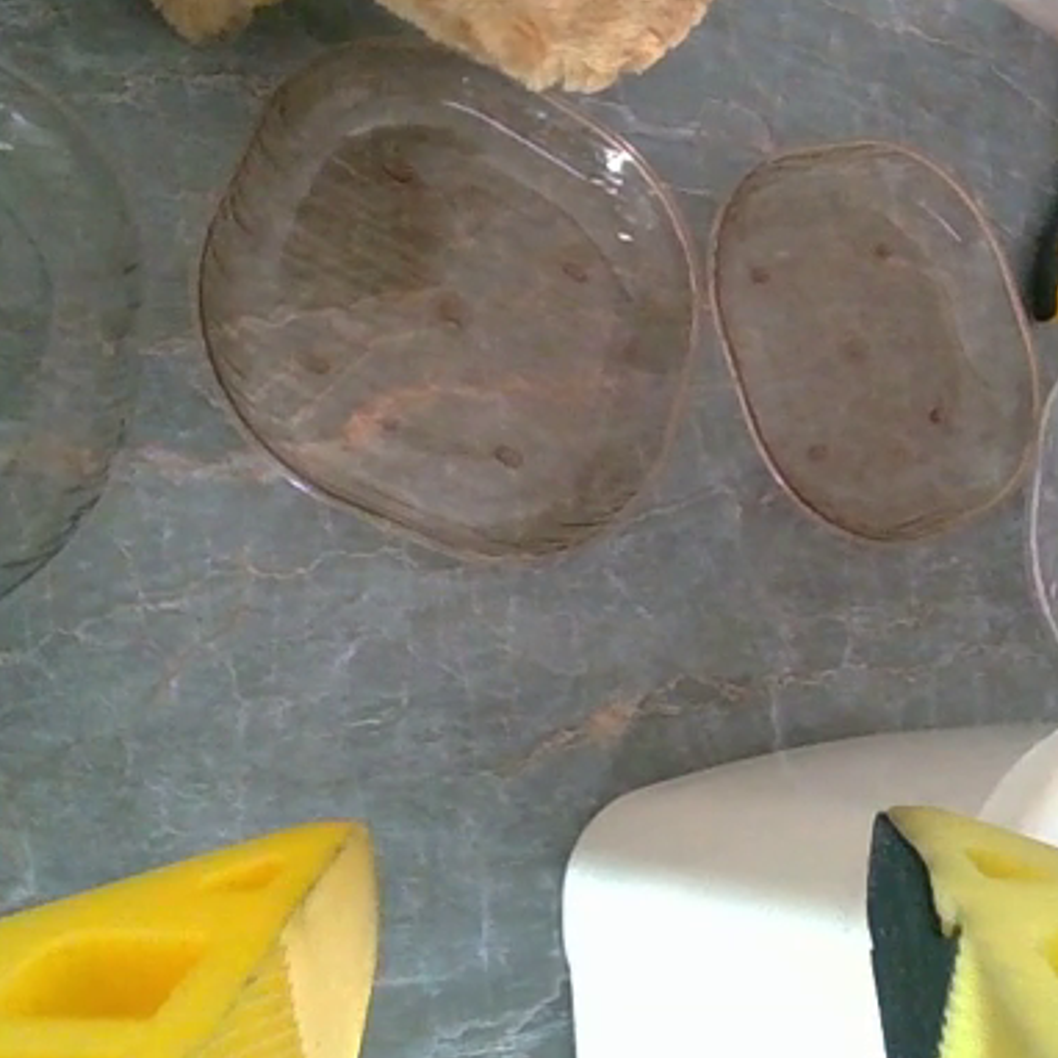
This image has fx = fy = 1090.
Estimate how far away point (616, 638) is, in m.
0.330
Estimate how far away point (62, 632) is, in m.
0.258
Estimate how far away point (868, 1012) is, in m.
0.181
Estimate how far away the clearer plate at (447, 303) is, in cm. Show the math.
True size ≈ 14.9 cm
Opposite edges: (228, 199), (677, 408)
Apparent size = √((677 - 228)² + (408 - 199)²) = 495 px
Distance from the camera = focal length × true size / apparent size = 1090 × 14.9 / 495 = 32.8 cm
